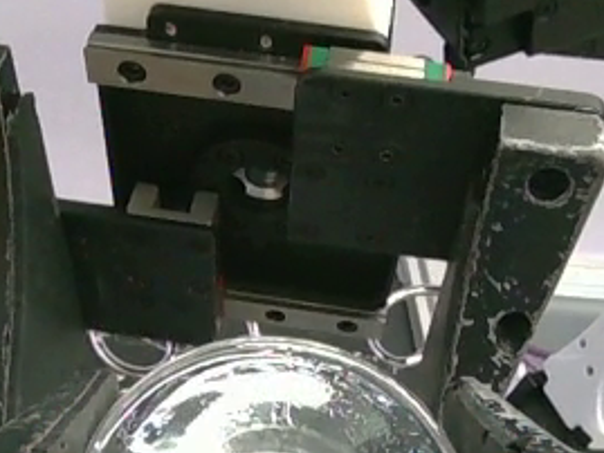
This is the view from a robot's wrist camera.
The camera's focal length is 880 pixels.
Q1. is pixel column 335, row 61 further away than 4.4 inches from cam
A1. Yes.

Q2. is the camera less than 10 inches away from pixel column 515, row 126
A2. Yes.

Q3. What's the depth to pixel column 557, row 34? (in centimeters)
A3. I'd say 26.6 centimeters.

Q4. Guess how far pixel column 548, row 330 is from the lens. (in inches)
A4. It's about 32.5 inches away.

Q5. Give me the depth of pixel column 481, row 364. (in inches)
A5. Somewhere near 7.2 inches.

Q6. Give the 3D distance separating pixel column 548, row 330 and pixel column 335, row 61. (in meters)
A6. Estimated: 0.703 meters.

